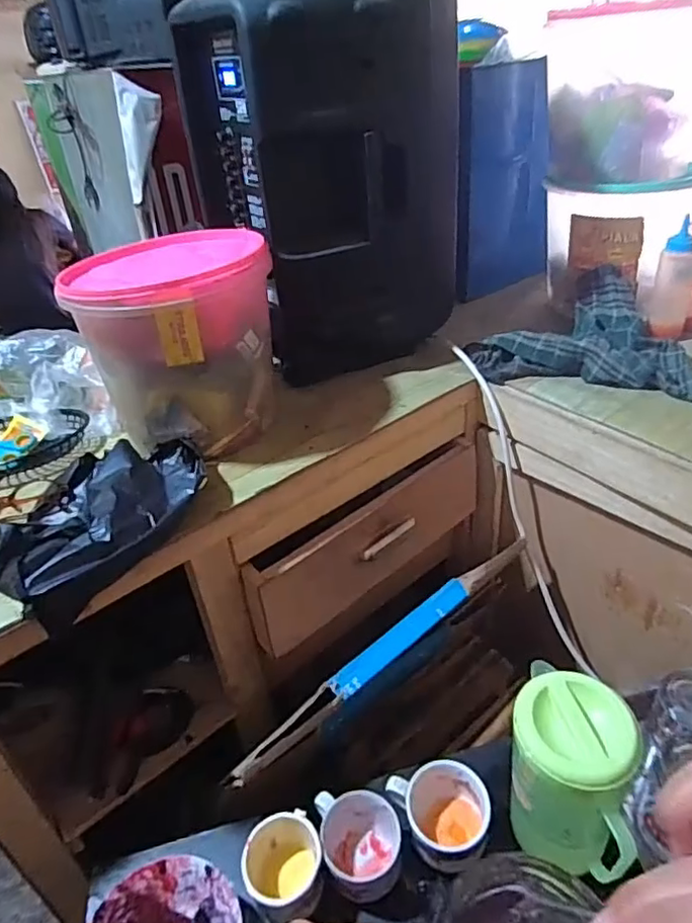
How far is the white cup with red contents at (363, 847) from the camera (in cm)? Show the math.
Edges: (362, 789), (362, 904)
Physical size ≈ 12.1 cm
Size in the image = 904 - 789 = 115 px
Focal length ≈ 590 px
Depth = focal length × physical size / size in the image = 590 × 12.1 / 115 = 62.1 cm
